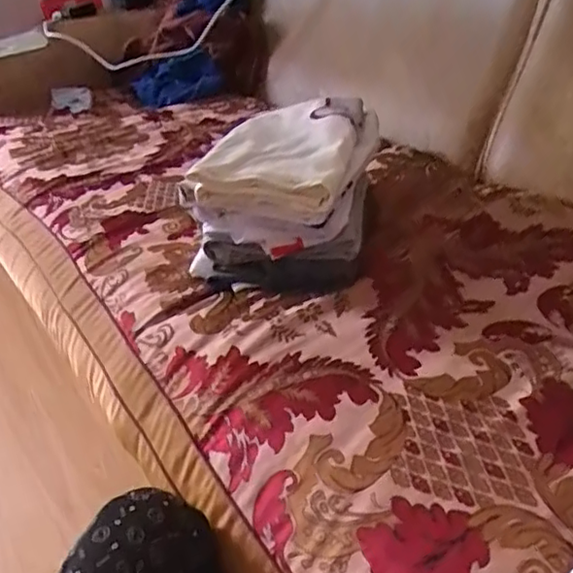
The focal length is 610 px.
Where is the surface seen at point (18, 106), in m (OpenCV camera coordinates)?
(-0.679, -0.457, 1.548)

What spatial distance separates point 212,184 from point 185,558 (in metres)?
0.349

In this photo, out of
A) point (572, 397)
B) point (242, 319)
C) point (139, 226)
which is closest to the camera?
point (572, 397)

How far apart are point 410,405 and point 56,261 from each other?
0.562 meters

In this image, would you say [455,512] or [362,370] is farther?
[362,370]

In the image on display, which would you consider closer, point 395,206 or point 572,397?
point 572,397

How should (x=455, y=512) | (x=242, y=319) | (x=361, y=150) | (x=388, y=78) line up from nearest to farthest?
1. (x=455, y=512)
2. (x=242, y=319)
3. (x=361, y=150)
4. (x=388, y=78)

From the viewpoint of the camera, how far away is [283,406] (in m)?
0.523

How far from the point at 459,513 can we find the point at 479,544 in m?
0.024

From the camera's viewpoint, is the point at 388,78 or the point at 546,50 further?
the point at 388,78

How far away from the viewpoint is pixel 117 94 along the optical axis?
1.407 m

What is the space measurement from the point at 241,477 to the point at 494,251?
1.281ft

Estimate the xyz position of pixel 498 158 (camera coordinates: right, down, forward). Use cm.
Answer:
(31.1, -18.7, 89.5)

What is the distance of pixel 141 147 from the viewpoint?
1147 millimetres

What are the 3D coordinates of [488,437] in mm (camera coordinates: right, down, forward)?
(154, 115, 463)

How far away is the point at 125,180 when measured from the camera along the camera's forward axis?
980 mm

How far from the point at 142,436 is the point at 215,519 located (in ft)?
0.422

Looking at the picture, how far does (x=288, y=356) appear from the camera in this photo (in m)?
0.571

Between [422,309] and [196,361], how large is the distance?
23.3 centimetres

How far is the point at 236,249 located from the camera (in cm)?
66.7

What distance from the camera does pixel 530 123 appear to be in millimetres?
841

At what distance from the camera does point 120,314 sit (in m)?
0.691

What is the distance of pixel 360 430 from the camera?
1.602 ft
